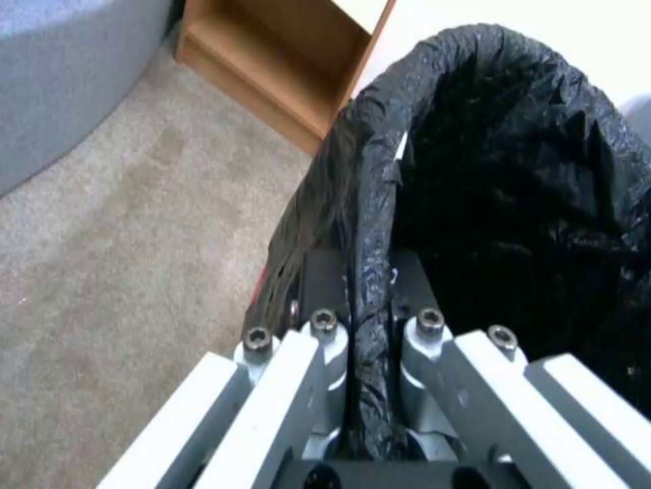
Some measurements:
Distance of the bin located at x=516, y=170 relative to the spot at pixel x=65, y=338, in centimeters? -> 48.0 centimeters.
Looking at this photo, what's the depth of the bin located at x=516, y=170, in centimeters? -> 20.4 centimeters.
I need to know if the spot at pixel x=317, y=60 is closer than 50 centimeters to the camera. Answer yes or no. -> No.
